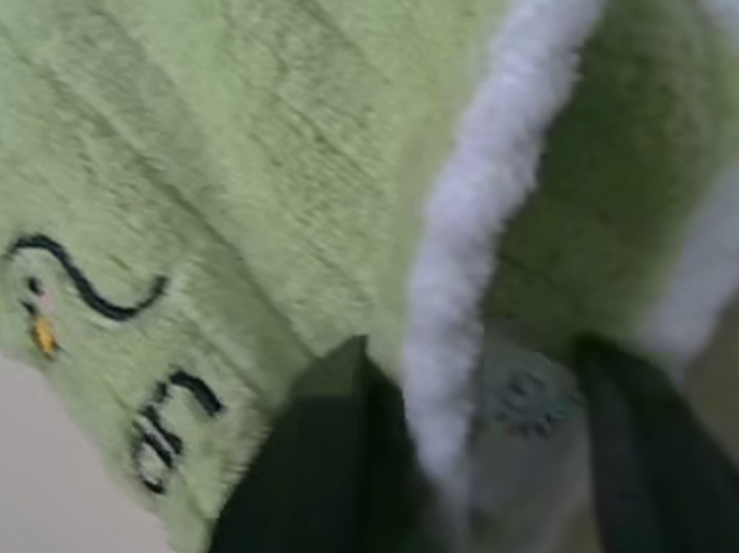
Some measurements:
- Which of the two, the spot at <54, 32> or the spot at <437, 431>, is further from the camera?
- Comparing the spot at <54, 32> with the spot at <437, 431>, the object at greater depth is the spot at <54, 32>.
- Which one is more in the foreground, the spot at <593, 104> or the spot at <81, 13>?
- Between the spot at <81, 13> and the spot at <593, 104>, the nearer to the camera turns out to be the spot at <593, 104>.
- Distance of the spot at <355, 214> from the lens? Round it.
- The distance between the lens and the spot at <355, 214> is 13 cm.
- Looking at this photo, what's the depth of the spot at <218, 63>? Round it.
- From the lens, the spot at <218, 63> is about 14 cm away.
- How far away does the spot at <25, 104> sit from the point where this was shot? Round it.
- The range from the camera to the spot at <25, 104> is 15 cm.
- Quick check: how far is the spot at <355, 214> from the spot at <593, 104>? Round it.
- From the spot at <355, 214> to the spot at <593, 104> it is 4 cm.
